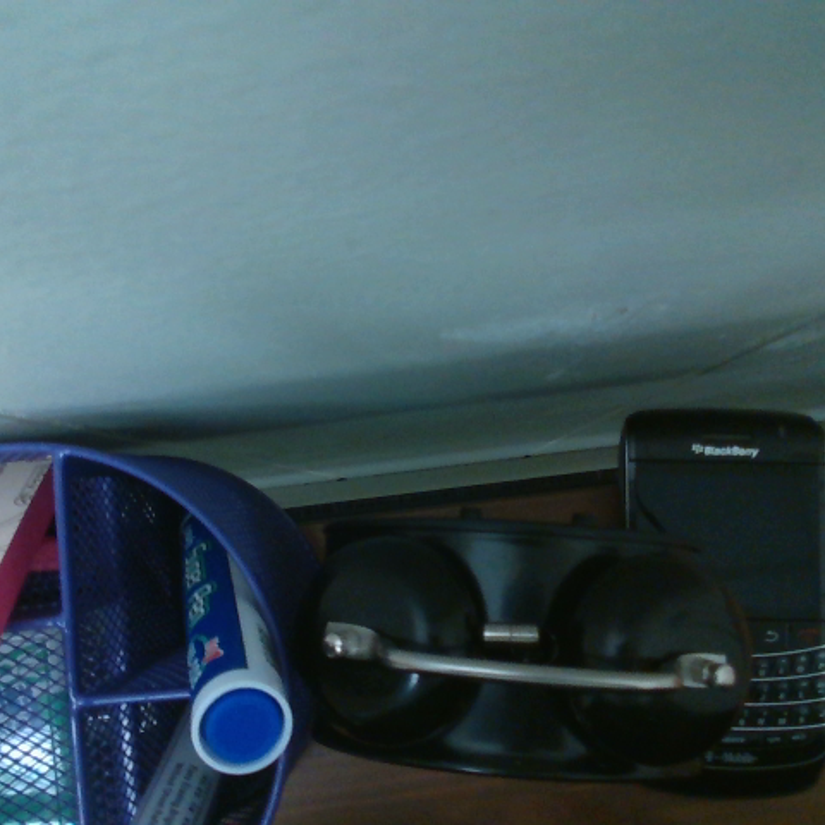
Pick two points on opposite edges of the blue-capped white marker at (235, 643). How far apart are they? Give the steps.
Physical size ~ 1.6 cm
Opposite edges: (188, 646), (271, 641)
Size in the image = sqrt((271 - 188)**2 + (646 - 641)**2) = 83 px
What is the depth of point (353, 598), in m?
0.205
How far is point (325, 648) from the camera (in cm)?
19.9
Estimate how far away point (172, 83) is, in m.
0.072
